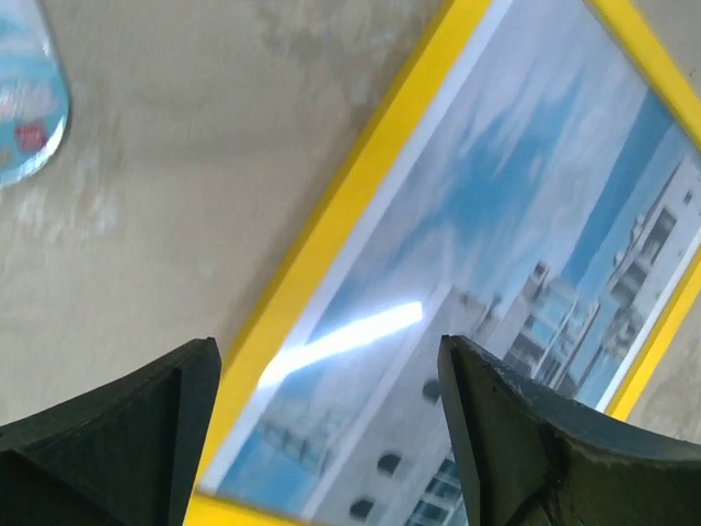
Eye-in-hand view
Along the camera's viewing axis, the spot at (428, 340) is 0.319 m out.
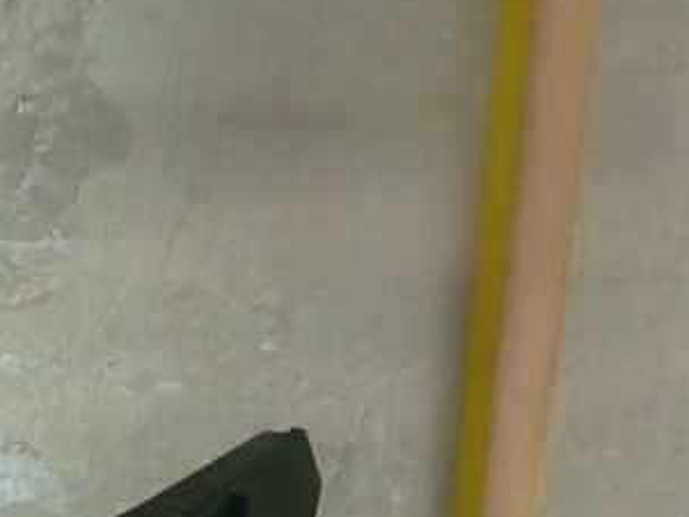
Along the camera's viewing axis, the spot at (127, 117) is 0.205 m out.
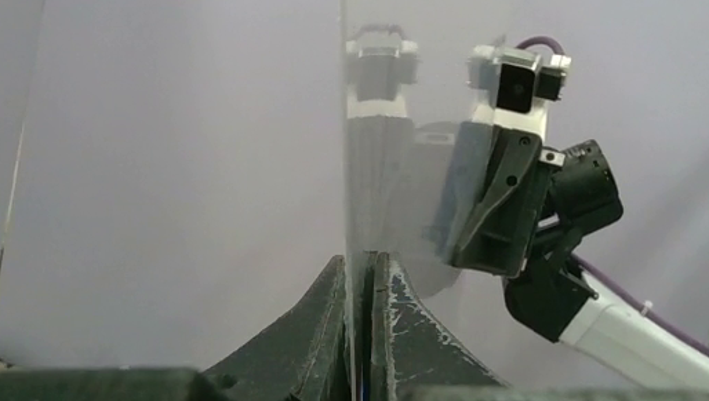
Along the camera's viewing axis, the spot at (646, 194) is 0.762 m out.
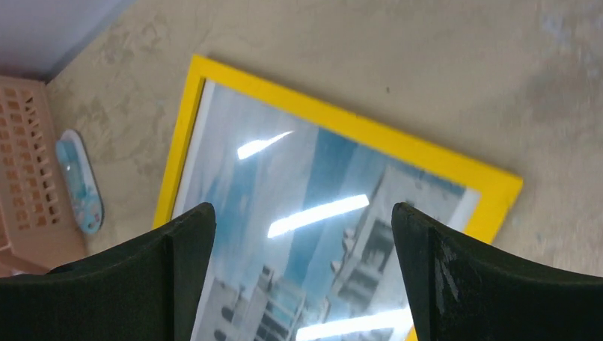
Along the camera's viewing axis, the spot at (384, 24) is 0.277 m out.
